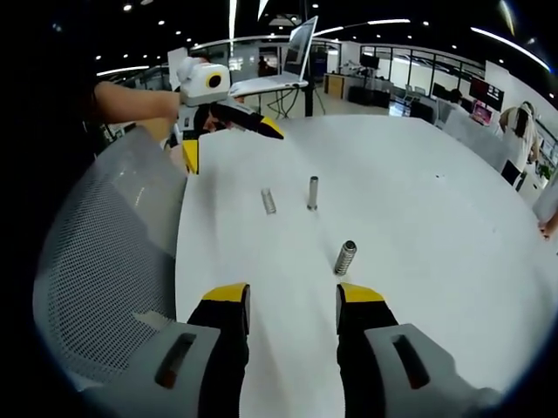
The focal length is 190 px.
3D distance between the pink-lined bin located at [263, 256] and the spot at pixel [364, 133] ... not in view
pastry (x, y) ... pastry not found
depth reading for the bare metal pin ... 270 mm
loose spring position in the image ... [268, 200]
